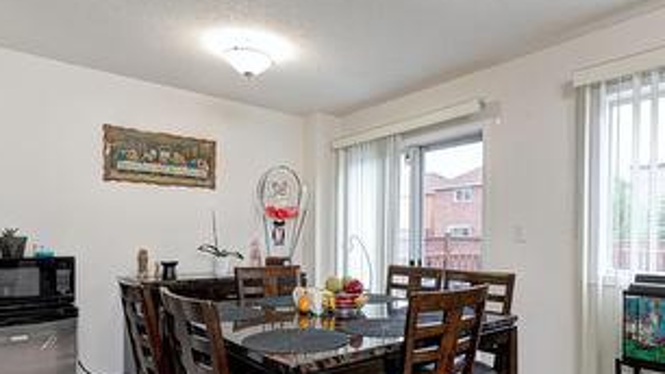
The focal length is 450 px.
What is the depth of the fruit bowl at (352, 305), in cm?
206.4
